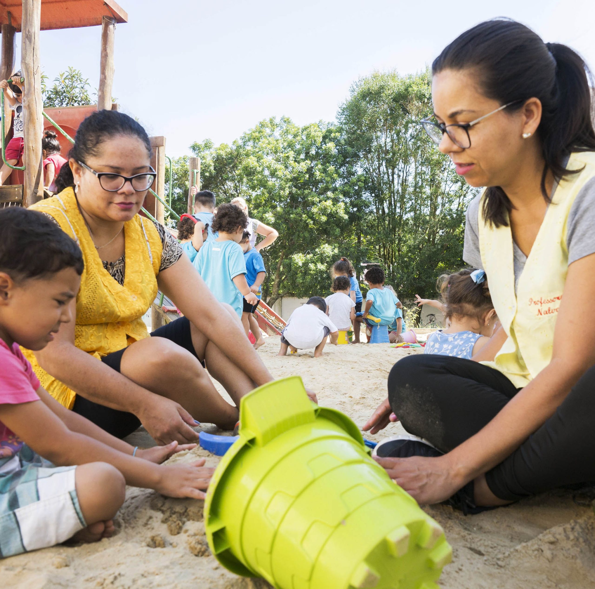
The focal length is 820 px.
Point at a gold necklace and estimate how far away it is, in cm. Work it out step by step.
Position in the image: (91, 232)
Endpoints: (74, 193), (109, 244)
Span in pixels = √((109 − 74)² + (244 − 193)²) = 62 px
Actual span ≈ 12.2 cm
Distance = focal length × actual span ÷ span in pixels = 820 × 12.2 ÷ 62 = 161.4 cm
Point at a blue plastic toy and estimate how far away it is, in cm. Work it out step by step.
Position in the image: (216, 443)
Endpoints: (198, 440), (233, 444)
Span in pixels = √((233 − 198)² + (444 − 440)²) = 35 px
Actual span ≈ 6.4 cm
Distance = focal length × actual span ÷ span in pixels = 820 × 6.4 ÷ 35 = 149.9 cm
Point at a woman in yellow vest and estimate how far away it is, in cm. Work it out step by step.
Position in the image: (120, 301)
Endpoints: (85, 120), (178, 441)
Span in pixels = √((178 − 85)² + (441 − 120)²) = 334 px
Actual span ≈ 65.0 cm
Distance = focal length × actual span ÷ span in pixels = 820 × 65.0 ÷ 334 = 159.6 cm
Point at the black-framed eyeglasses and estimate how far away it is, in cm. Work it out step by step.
Position in the image: (456, 129)
Endpoints: (429, 135), (522, 101)
Span in pixels = √((522 − 429)² + (135 − 101)²) = 99 px
Actual span ≈ 16.2 cm
Distance = focal length × actual span ÷ span in pixels = 820 × 16.2 ÷ 99 = 134.2 cm
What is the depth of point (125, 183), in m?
1.550
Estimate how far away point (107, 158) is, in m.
1.540
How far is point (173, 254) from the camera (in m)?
1.748
